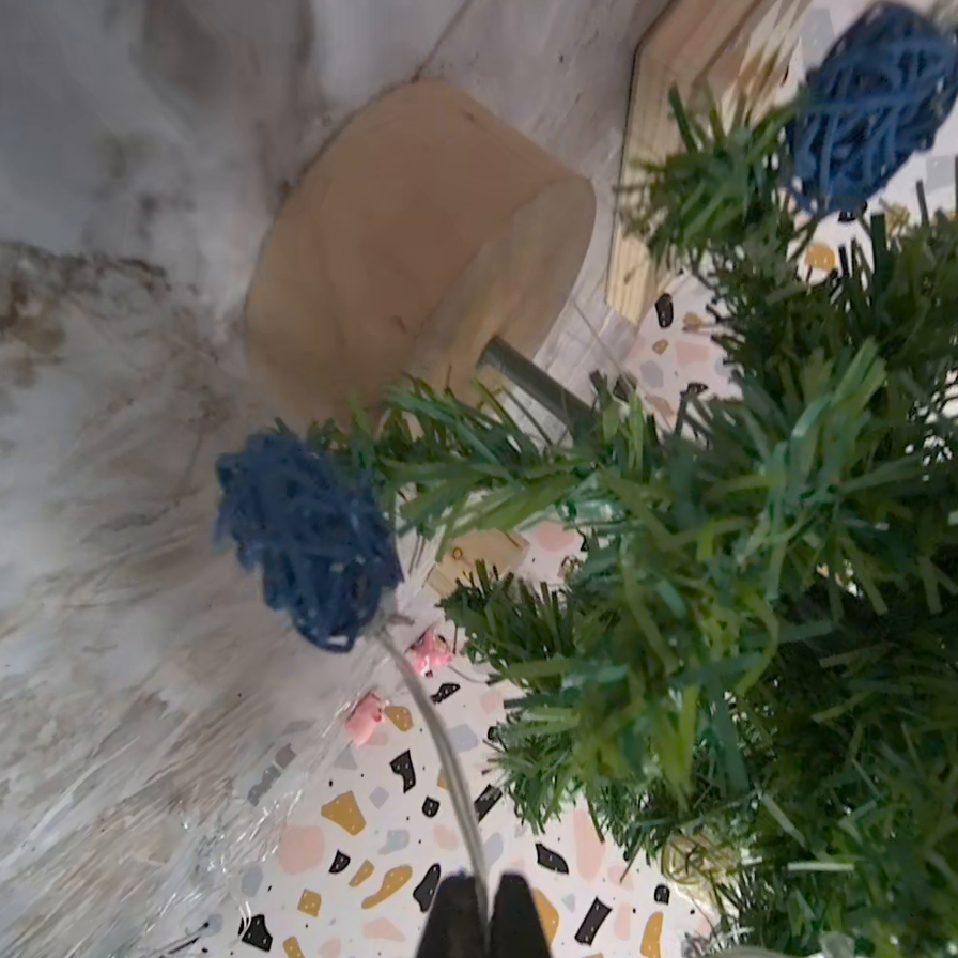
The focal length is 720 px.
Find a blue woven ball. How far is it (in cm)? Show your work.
Position in the image: (885, 83)
Endpoints: (814, 69), (918, 151)
Apparent span = √((918 − 814)² + (151 − 69)²) = 132 px
Physical span ≈ 2.4 cm
Depth = focal length × physical span / apparent span = 720 × 2.4 / 132 = 13.1 cm
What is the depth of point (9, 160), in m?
0.121
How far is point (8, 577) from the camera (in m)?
0.185
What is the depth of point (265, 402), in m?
0.234
